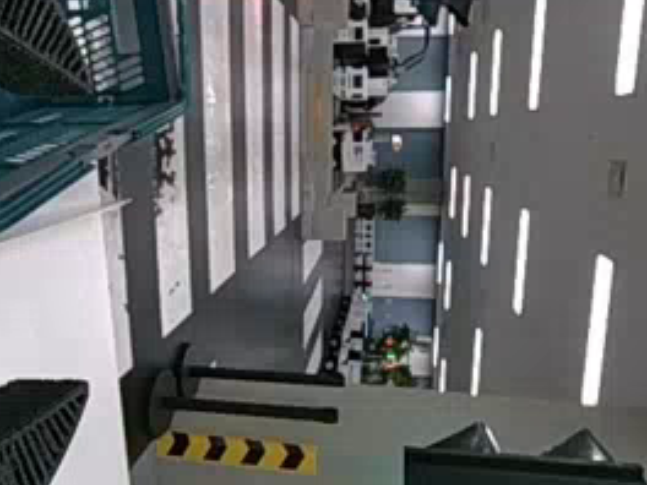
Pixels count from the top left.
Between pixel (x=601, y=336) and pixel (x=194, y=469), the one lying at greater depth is pixel (x=601, y=336).
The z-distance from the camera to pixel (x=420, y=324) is 12.70 m.
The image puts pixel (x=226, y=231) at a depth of 3.65 m.
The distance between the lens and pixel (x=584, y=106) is 4.62 m.
